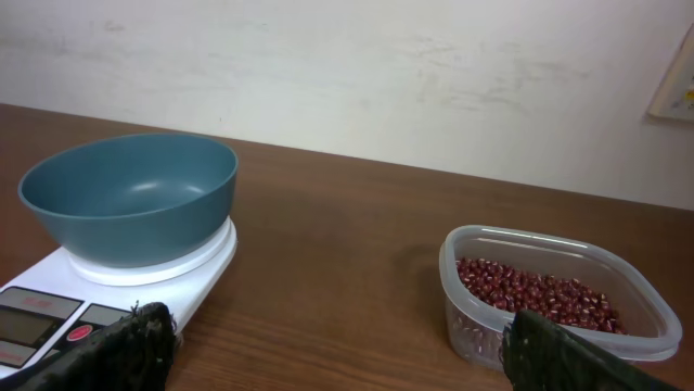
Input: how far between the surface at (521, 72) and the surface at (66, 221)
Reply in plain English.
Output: The 3D distance between the surface at (521, 72) and the surface at (66, 221) comes to 57 centimeters.
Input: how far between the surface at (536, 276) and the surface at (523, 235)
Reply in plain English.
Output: The 3D distance between the surface at (536, 276) and the surface at (523, 235) comes to 4 centimeters.
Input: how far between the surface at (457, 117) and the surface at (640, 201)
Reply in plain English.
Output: The 3D distance between the surface at (457, 117) and the surface at (640, 201) comes to 33 centimeters.
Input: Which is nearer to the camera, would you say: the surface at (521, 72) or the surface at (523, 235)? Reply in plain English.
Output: Weighing the surface at (521, 72) against the surface at (523, 235) for camera distance, the nearer is the surface at (523, 235).
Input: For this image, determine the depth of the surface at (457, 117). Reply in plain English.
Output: The z-distance from the camera to the surface at (457, 117) is 57 centimeters.
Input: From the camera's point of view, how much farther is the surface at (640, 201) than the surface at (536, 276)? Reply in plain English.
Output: Taking the surface at (536, 276) as the reference, the surface at (640, 201) is farther away by 25 centimeters.
